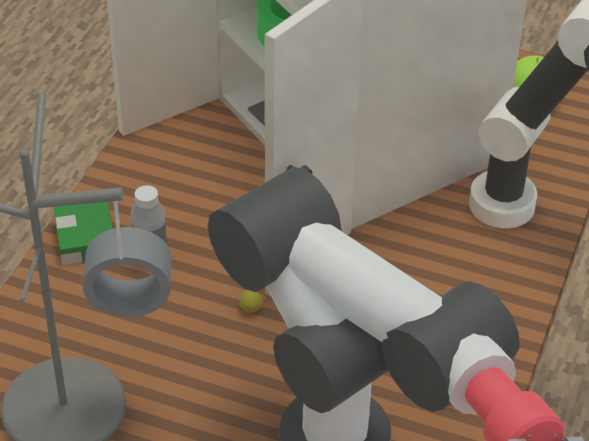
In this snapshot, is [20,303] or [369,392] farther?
[20,303]

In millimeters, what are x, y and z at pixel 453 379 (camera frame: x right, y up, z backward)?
(164, -165, -1490)

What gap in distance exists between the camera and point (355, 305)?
154.5 centimetres

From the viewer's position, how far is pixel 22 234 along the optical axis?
10.289 feet

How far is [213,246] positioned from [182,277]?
0.328 m

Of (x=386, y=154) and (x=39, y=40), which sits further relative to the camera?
(x=39, y=40)

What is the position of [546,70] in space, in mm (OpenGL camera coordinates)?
(318, 190, -1815)

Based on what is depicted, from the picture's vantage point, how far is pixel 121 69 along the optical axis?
2.051 m

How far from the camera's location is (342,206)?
6.350 ft

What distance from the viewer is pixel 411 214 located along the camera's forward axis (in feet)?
6.637

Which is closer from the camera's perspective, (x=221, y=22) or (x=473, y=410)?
(x=473, y=410)

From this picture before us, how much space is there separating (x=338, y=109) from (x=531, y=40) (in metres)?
1.973

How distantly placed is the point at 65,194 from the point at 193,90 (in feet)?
2.195

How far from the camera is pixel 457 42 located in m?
1.882

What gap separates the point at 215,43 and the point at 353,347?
2.341 feet

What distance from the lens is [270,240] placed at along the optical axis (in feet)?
5.047

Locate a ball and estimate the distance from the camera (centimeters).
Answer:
[250,301], 186.4 centimeters

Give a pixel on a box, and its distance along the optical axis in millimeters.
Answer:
[80,228], 1951 millimeters

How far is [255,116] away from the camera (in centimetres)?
215.1
